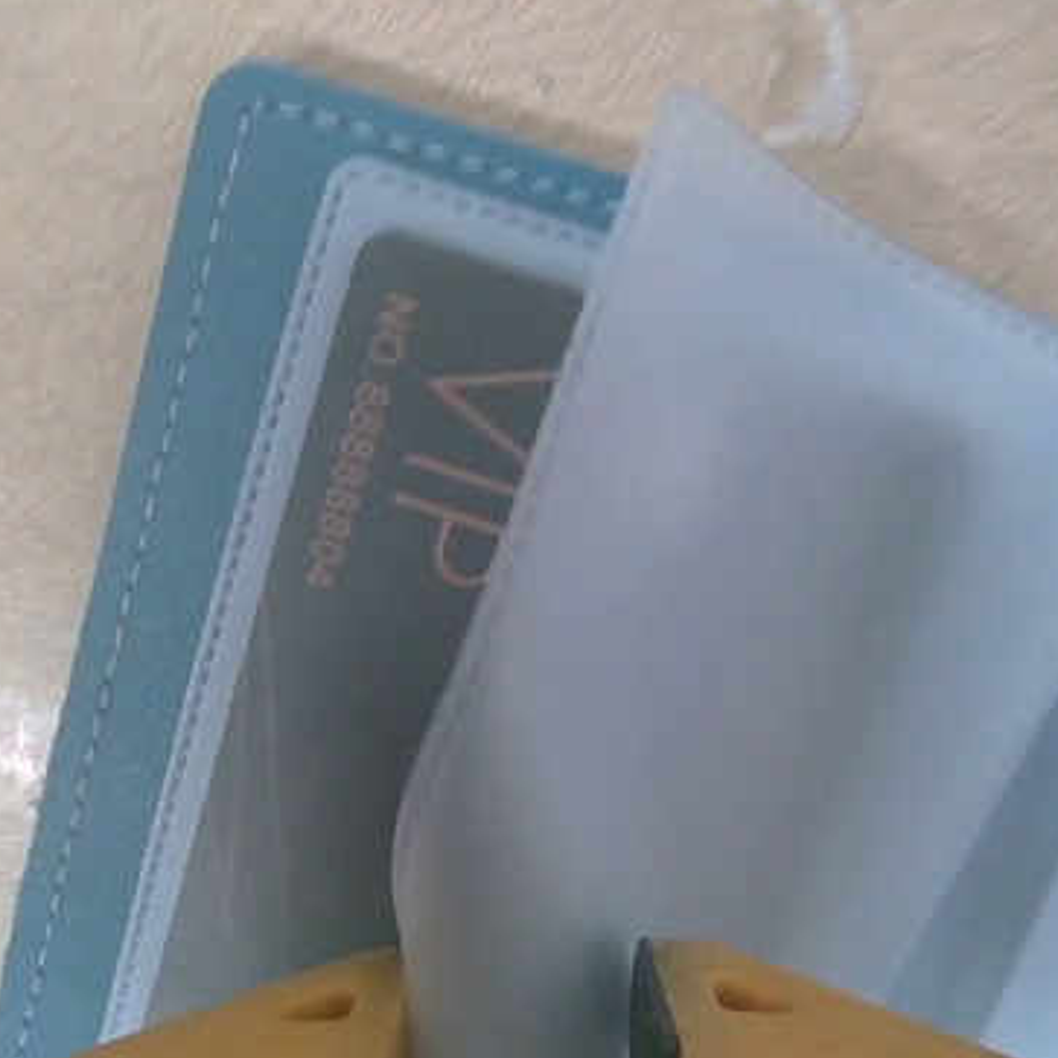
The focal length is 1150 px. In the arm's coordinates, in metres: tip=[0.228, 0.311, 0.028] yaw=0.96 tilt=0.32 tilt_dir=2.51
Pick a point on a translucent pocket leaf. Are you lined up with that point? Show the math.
Translucent pocket leaf: pixel (767, 563)
Where the gripper would land: (538, 963)
Offset right in the image ≈ 0.020 m
Offset up in the image ≈ 0.034 m
Image right, in the arm's axes = (cos(yaw), sin(yaw)) = (cos(0.96), sin(0.96)) = (0.574, 0.819)
Image up, in the arm's axes = (-sin(yaw), cos(yaw)) = (-0.819, 0.574)
Move = offset right × image right + offset up × image up = 0.020 × (0.574, 0.819) + 0.034 × (-0.819, 0.574) = (-0.016, 0.036) m
New position = tip + move = (0.228, 0.311) + (-0.016, 0.036) = (0.212, 0.347) m
Length of the move = √((-0.016)² + 0.036²) = 0.039 m
Lined up (within 0.02 m)? 0.039 ≥ 0.02, so no
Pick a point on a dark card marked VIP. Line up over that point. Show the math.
Dark card marked VIP: pixel (397, 444)
Where the gripper would land: (538, 963)
Offset right in the image ≈ -0.012 m
Offset up in the image ≈ 0.044 m
Image right, in the arm's axes = (cos(yaw), sin(yaw)) = (cos(0.96), sin(0.96)) = (0.574, 0.819)
Image up, in the arm's axes = (-sin(yaw), cos(yaw)) = (-0.819, 0.574)
Move = offset right × image right + offset up × image up = -0.012 × (0.574, 0.819) + 0.044 × (-0.819, 0.574) = (-0.043, 0.015) m
New position = tip + move = (0.228, 0.311) + (-0.043, 0.015) = (0.185, 0.326) m
Length of the move = √((-0.043)² + 0.015²) = 0.046 m
Lined up before moving (within 0.02 m)? 0.046 ≥ 0.02, so no
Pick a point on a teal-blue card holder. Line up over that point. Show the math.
Teal-blue card holder: pixel (173, 505)
Where the gripper would land: (538, 963)
Offset right in the image ≈ -0.031 m
Offset up in the image ≈ 0.039 m
Image right, in the arm's axes = (cos(yaw), sin(yaw)) = (cos(0.96), sin(0.96)) = (0.574, 0.819)
Image up, in the arm's axes = (-sin(yaw), cos(yaw)) = (-0.819, 0.574)
Move = offset right × image right + offset up × image up = -0.031 × (0.574, 0.819) + 0.039 × (-0.819, 0.574) = (-0.050, -0.003) m
New position = tip + move = (0.228, 0.311) + (-0.050, -0.003) = (0.178, 0.308) m
Length of the move = √((-0.050)² + (-0.003)²) = 0.050 m
Lined up before moving (within 0.02 m)? 0.050 ≥ 0.02, so no
